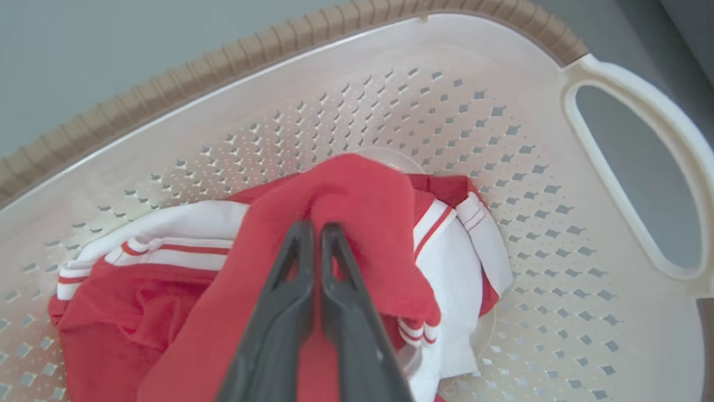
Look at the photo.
Input: Does pixel <246, 1> lie beyond 60 cm of the camera? Return a boolean.
Output: false
Input: Give a pixel on the basket, and its distance along the optical axis in centimetres. Answer "missing" if you can't see it.
Output: <203, 72>, 13.9 cm
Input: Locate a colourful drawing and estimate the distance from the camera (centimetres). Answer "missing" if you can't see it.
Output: missing
